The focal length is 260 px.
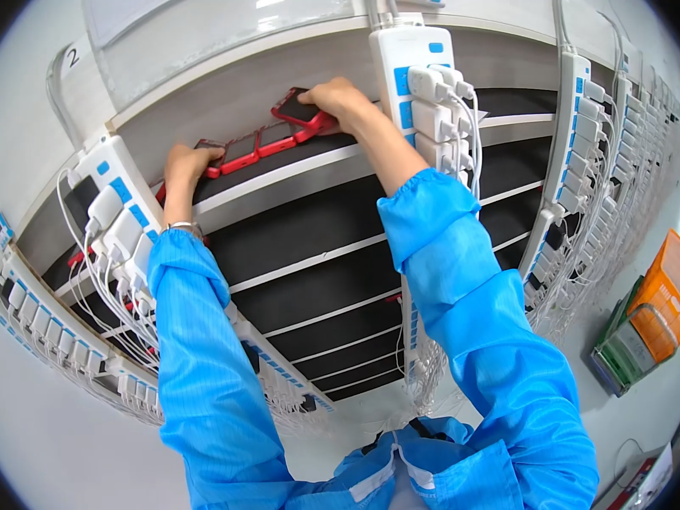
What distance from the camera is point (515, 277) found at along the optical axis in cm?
21.7

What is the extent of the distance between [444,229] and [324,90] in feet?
0.702

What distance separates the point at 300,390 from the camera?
0.667 metres

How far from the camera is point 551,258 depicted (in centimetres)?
52.1

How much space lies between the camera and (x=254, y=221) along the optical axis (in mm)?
533

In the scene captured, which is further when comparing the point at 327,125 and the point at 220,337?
the point at 327,125

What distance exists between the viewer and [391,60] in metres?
0.216

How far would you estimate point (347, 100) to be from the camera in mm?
254

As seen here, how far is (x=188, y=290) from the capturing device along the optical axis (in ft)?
0.758

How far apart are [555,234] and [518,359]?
1.677ft

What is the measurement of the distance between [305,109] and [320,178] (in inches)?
8.01

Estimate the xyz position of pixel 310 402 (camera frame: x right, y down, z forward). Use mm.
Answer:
(-92, 458, 714)

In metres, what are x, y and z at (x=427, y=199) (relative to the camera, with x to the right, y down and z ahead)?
(0.079, -0.049, 0.221)

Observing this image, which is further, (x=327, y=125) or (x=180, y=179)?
(x=327, y=125)

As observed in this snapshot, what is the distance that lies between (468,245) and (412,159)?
10.1 cm

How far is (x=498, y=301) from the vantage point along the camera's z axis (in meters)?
0.195

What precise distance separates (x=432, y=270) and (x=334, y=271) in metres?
0.355

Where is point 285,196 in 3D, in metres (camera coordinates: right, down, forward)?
(-0.120, -0.130, 0.562)

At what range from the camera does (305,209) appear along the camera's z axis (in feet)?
1.737

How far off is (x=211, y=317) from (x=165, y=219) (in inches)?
5.07

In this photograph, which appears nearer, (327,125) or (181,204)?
(181,204)
